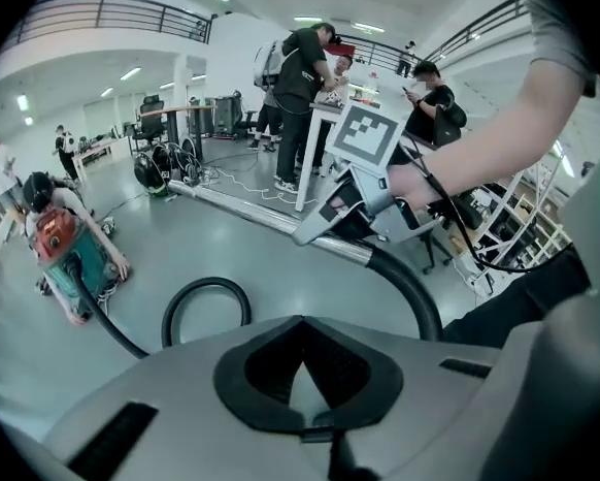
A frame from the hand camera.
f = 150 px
Q: What's the depth to the point at (x=212, y=300)? Use centimetres.
A: 63.2 cm
Q: Estimate how far from the lens the point at (x=174, y=175) is. Use centimetres.
A: 114.3 cm
Q: depth of the point at (x=392, y=293)
Use centimetres.
A: 82.2 cm
Q: Say the depth of the point at (x=331, y=303). Use centimetres.
A: 72.6 cm
Q: How far is the point at (x=357, y=108) from me, looking through this camera? Use centimetres.
A: 13.0 cm
Q: How far does the point at (x=185, y=326) lie from the point of view of this shot? Use centimetres.
A: 51.9 cm
Q: Let me know the depth of the point at (x=212, y=132). Use centimetres.
A: 335.3 cm
